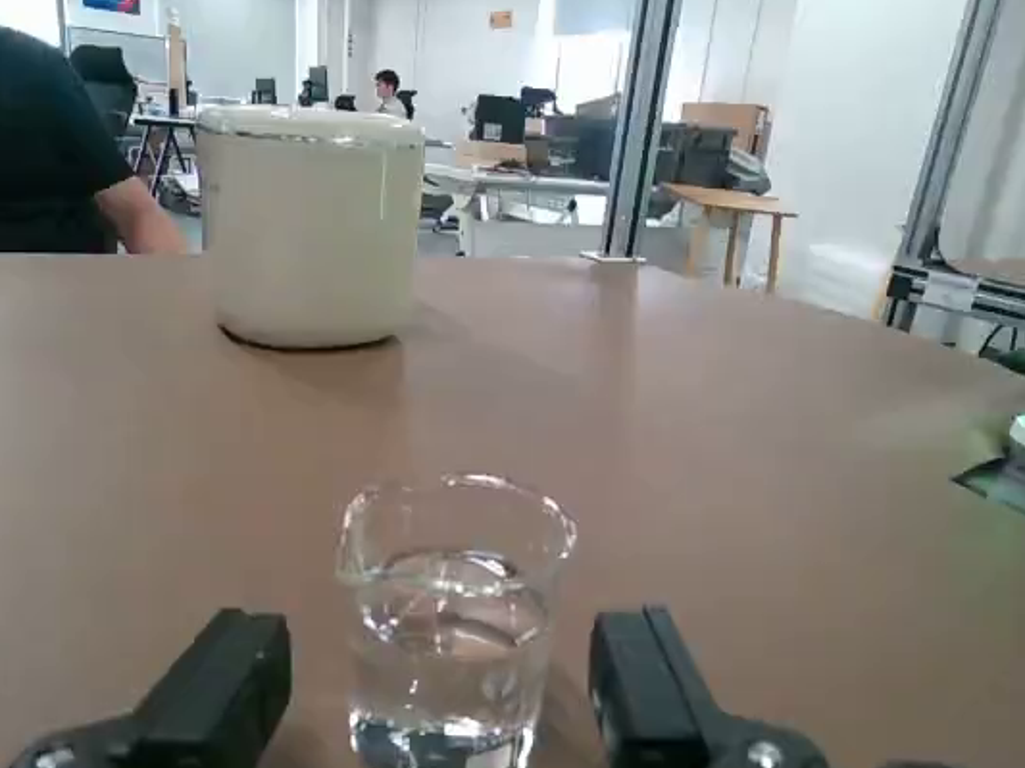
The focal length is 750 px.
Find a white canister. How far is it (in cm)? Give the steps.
Position in the image: (308, 189)
Opposite edges: (310, 110), (310, 347)
Span in pixels = 347 - 110 = 237 px
True span ≈ 13.6 cm
Distance = focal length * true span / span in pixels = 750 * 13.6 / 237 = 43.0 cm
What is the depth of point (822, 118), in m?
3.71
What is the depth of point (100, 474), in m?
0.29
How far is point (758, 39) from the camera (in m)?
4.27
